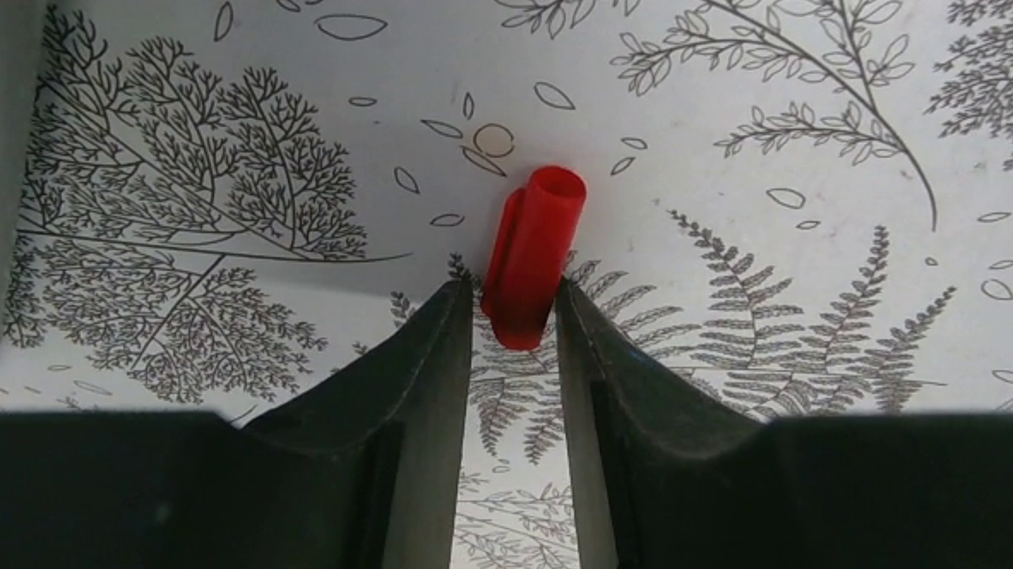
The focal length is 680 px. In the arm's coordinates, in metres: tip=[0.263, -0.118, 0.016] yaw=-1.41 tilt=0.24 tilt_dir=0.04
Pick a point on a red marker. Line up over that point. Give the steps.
Red marker: at (539, 223)
Spot straight below the gripper: (513, 298)
Offset right in the picture ≈ 0.004 m
Offset up in the picture ≈ 0.027 m
Picture right, in the arm's axes = (cos(yaw), sin(yaw)) = (cos(-1.41), sin(-1.41)) = (0.160, -0.987)
Picture up, in the arm's axes = (-sin(yaw), cos(yaw)) = (0.987, 0.160)
Move = offset right × picture right + offset up × picture up = 0.004 × (0.160, -0.987) + 0.027 × (0.987, 0.160) = (0.027, 0.000) m
New position = tip + move = (0.263, -0.118) + (0.027, 0.000) = (0.290, -0.118) m
Length of the move = √(0.027² + 0.000²) = 0.027 m
Lined up before the move (within 0.02 m)? 0.027 ≥ 0.02, so no
